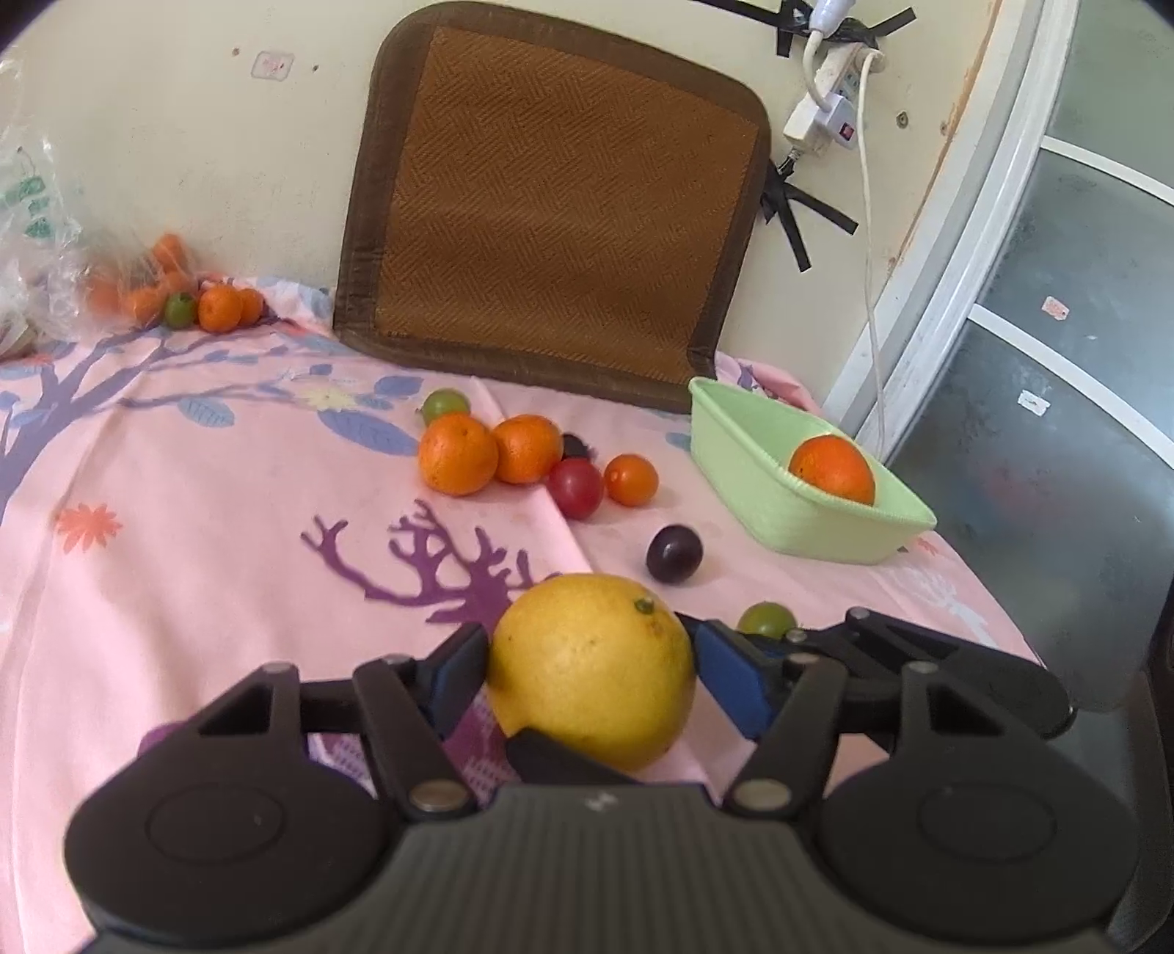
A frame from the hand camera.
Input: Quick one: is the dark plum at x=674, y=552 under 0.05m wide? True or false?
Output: True
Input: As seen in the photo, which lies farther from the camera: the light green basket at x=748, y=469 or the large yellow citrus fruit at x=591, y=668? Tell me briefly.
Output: The light green basket, I'd say.
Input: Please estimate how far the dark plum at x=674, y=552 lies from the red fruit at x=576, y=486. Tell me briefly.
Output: Roughly 0.058m.
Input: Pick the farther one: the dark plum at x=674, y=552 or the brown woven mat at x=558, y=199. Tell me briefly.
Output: The more distant is the brown woven mat.
